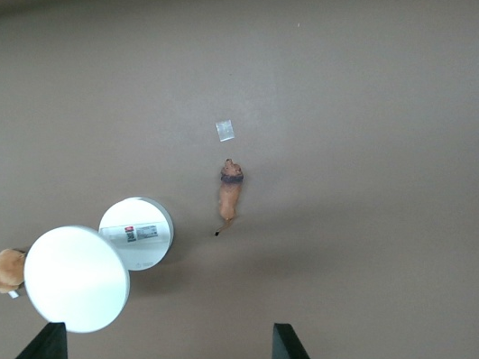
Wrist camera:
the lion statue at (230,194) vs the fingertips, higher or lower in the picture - higher
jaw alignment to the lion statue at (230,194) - 6.5 cm right / 3.9 cm up
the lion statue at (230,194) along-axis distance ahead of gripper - 35.9 cm
